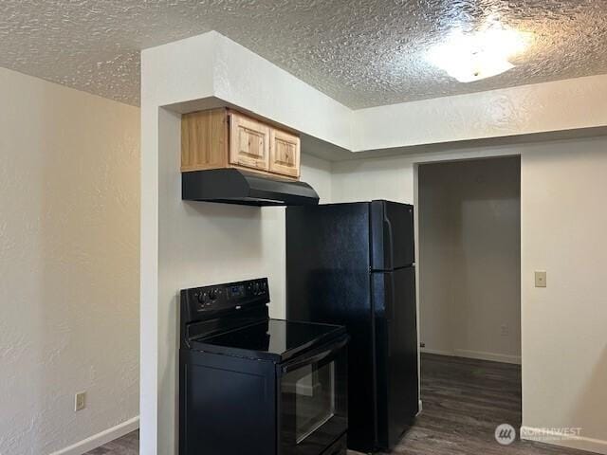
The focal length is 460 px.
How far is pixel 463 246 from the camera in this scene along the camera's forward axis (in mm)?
5250

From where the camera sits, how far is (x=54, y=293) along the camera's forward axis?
9.14 feet

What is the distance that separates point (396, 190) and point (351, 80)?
45.7 inches

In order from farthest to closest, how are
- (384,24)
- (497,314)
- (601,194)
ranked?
(497,314) > (601,194) > (384,24)

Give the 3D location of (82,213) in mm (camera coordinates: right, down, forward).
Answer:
(-1412, -88, 2959)

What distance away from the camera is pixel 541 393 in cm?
314

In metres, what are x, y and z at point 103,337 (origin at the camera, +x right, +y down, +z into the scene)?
(-1.34, 0.74, 3.12)

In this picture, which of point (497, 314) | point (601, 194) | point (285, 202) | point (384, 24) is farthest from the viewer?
point (497, 314)

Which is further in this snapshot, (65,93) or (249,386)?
(65,93)

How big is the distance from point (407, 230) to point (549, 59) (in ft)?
4.39

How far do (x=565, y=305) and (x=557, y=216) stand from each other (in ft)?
1.94

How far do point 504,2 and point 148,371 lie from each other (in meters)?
2.23

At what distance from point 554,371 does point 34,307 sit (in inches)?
130

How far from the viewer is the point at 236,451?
206cm

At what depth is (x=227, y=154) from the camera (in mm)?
2238

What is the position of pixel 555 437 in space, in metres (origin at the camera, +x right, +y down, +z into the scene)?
(1.67, 1.39, 3.08)

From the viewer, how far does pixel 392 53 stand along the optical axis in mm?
2359

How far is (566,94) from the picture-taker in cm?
282

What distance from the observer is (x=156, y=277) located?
2.17m

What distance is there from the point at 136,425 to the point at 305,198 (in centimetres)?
213

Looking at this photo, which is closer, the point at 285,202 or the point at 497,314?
the point at 285,202

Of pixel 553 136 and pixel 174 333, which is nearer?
pixel 174 333

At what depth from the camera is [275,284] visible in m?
3.16
